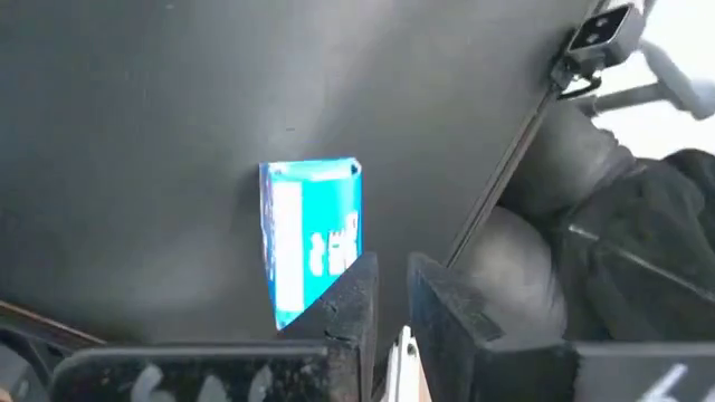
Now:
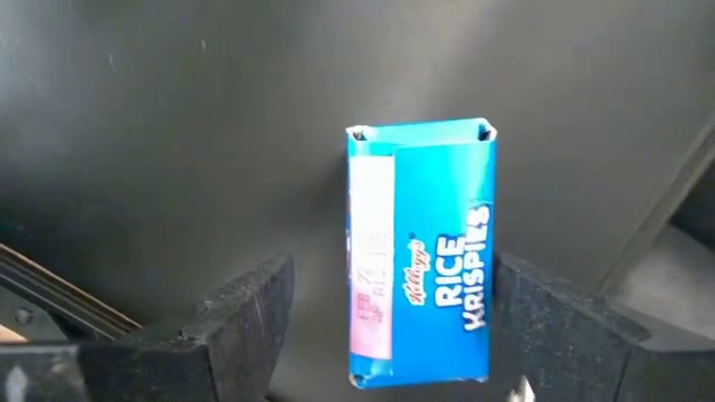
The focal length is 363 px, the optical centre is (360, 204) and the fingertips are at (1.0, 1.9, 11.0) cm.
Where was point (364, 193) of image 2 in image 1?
[283, 208]
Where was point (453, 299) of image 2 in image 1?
[339, 270]
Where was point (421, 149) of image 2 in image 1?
[317, 182]
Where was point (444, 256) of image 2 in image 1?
[333, 244]
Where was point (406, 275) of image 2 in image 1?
[309, 260]
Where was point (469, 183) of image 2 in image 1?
[346, 201]
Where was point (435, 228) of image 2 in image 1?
[327, 227]
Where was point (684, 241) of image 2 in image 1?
[506, 217]
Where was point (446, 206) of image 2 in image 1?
[333, 214]
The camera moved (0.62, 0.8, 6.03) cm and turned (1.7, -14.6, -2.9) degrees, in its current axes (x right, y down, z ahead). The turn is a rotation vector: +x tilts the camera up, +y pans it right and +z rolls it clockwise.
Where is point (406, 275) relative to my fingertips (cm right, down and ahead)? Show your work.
Same point in image 1: (309, 260)
Lens distortion: small
With the camera's turn undone = (309, 260) rotated by (-1.7, 14.6, 2.9) degrees = (399, 271)
Disparity in x = 399 - 406 = -7 px, too small to triangulate
Estimated depth ≈ 10.4 cm
Right of the camera = (x - centre x) × depth / focal length = (406 - 360) × 10.4 / 363 = 1.3 cm
Down from the camera = (y - centre y) × depth / focal length = (275 - 204) × 10.4 / 363 = 2.0 cm
From the fingertips = (right, down, depth) - fingertips = (1.3, 2.0, 10.4) - (1.0, 1.9, 11.0) = (0.3, 0.1, -0.6) cm
Would closing now pinch that exact spot? yes
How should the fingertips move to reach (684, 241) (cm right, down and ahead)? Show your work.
Same point in image 1: (506, 217)
Lens distortion: small
With the camera's turn undone = (506, 217) rotated by (-1.7, 14.6, 2.9) degrees = (628, 242)
Disparity in x = 628 - 684 = -56 px
Pixels from centre = 628 - 360 = 268 px
Depth = (focal length × move right - pixels from centre × move ahead) / disparity = (363 × 0.62 - 268 × 6.03) / (-56) = (225.06 - 1616.04) / (-56) = -1390.98 / (-56) = 24.8 cm
Right of the camera ≈ 22.4 cm
Down from the camera ≈ 2.6 cm
From the fingertips = (right, down, depth) - fingertips = (22.4, 2.6, 24.8) - (1.0, 1.9, 11.0) = (21.4, 0.7, 13.8) cm
Would closing now pinch that exact spot? no
